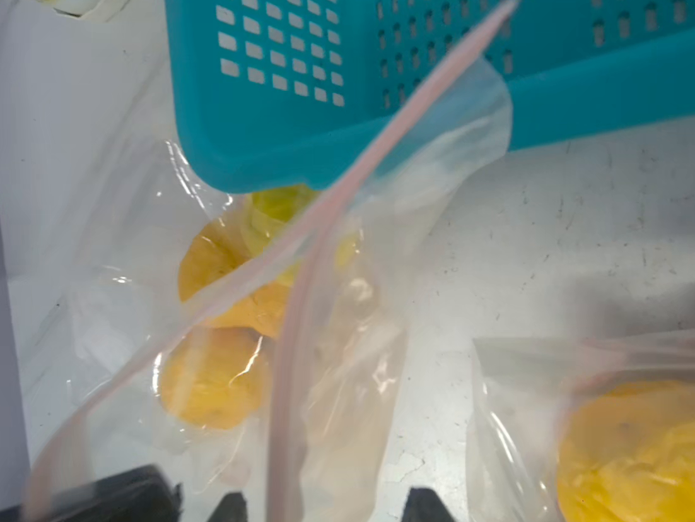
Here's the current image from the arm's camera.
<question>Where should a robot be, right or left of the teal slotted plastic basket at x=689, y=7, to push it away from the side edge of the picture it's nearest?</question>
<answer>right</answer>
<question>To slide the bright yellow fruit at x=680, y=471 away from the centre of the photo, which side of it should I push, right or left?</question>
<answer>left</answer>
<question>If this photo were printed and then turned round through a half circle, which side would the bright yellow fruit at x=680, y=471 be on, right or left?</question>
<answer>left</answer>
